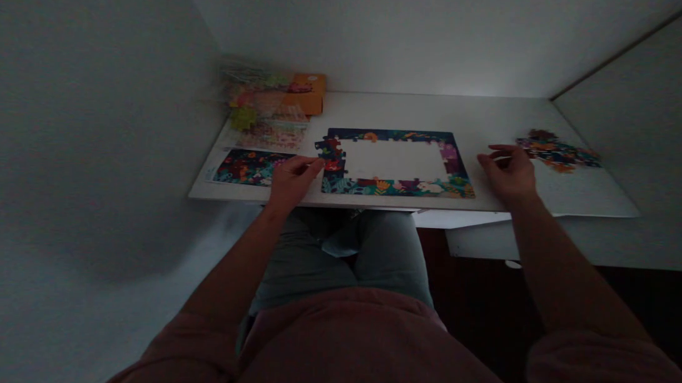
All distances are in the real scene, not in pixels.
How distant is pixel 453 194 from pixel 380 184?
0.149m

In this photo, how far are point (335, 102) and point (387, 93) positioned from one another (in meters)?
0.152

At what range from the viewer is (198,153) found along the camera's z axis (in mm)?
392

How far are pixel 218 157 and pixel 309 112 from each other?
10.25 inches

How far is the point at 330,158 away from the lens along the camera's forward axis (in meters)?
0.339

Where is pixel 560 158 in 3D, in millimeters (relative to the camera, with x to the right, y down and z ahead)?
(492, -100, 451)

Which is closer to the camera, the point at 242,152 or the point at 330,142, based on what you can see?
the point at 330,142

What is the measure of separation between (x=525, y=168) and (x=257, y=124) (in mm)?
575

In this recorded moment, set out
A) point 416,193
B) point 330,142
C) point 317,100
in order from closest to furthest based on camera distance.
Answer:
point 330,142 < point 416,193 < point 317,100

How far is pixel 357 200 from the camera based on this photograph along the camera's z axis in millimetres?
388

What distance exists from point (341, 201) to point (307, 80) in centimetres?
40.9

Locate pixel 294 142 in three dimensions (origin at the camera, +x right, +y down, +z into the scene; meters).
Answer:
(-0.110, -0.154, 0.439)

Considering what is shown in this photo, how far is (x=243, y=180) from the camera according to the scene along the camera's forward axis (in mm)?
394

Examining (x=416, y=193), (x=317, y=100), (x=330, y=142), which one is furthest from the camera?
(x=317, y=100)

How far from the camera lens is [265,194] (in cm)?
39.2

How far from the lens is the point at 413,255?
1.636 feet

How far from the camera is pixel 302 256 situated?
49.4cm

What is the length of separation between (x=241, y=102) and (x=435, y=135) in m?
0.481

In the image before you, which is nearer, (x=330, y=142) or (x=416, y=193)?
(x=330, y=142)

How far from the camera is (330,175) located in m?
0.409

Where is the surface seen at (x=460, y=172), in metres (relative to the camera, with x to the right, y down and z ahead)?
(0.259, -0.055, 0.432)

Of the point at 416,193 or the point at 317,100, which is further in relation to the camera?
the point at 317,100

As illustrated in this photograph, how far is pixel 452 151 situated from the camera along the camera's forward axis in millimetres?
451
